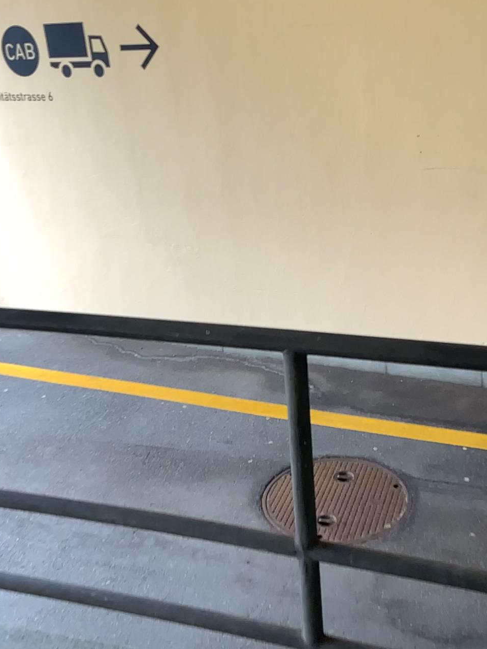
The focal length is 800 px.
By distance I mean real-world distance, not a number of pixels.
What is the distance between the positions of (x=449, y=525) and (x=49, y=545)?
1873 mm

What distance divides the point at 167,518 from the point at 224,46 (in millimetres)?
3979

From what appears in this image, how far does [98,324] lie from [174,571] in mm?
2177

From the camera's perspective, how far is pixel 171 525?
1605 millimetres

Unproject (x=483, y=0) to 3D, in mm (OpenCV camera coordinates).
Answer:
(1237, -1665, 4178)

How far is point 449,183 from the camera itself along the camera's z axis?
464 centimetres

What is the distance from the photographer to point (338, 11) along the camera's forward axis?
15.0 ft

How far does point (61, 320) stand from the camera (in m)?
1.60

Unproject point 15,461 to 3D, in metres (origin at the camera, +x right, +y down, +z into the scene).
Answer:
(-1.31, 0.79, 4.66)

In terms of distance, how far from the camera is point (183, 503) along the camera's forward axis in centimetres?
417

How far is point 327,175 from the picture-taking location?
5.00 metres

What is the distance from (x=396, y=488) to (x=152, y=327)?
2877 millimetres

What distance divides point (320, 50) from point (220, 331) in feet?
12.1

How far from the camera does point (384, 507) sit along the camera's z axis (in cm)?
391

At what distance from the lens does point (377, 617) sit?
3064 millimetres

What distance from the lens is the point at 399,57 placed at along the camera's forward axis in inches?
177

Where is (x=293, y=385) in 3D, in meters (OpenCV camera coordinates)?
(0.08, 0.10, 1.37)
